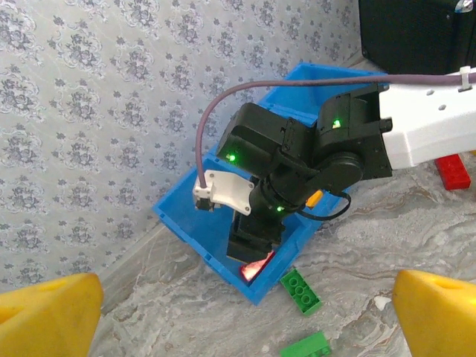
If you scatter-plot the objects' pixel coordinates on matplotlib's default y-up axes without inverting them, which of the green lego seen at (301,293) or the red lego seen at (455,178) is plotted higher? The green lego
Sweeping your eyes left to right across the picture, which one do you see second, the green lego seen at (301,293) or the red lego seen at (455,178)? The red lego
